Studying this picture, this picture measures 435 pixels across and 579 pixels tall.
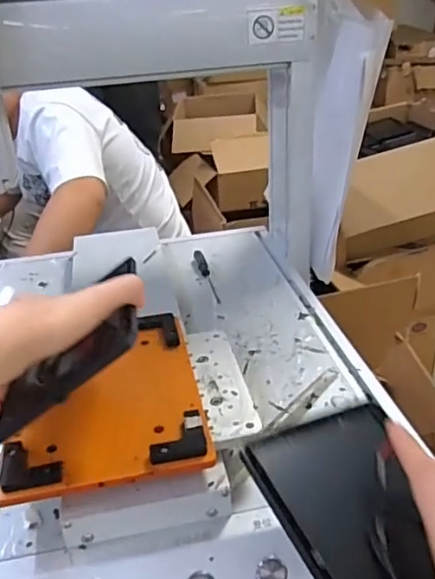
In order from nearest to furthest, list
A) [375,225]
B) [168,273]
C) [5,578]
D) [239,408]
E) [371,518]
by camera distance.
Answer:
[371,518], [5,578], [239,408], [168,273], [375,225]

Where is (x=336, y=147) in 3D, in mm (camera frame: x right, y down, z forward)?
(146, -174, 687)

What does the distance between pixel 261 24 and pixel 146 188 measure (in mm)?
753

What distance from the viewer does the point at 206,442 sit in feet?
1.347

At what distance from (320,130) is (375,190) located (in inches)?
38.07

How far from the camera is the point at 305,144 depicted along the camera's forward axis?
721 millimetres

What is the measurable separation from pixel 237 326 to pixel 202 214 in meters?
1.327

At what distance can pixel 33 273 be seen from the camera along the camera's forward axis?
2.618 feet

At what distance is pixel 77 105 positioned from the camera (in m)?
1.202

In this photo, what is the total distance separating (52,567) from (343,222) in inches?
55.24

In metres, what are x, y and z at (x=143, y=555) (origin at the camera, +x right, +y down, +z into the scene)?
(-0.052, 0.185, 0.395)

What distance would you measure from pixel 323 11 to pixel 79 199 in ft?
1.851

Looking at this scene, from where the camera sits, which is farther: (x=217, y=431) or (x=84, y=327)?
(x=217, y=431)

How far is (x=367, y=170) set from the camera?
1.613m

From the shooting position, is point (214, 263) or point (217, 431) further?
point (214, 263)

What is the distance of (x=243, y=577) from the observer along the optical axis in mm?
392

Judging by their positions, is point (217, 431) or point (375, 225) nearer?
point (217, 431)

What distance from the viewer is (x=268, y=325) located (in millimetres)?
640

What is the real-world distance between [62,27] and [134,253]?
290 millimetres

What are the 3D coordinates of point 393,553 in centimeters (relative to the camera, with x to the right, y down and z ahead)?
(9.6, 14.4, 31.2)

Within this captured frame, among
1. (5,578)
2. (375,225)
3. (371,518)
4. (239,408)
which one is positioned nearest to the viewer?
(371,518)

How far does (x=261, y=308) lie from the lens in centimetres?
67.3

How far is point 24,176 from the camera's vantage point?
4.186ft
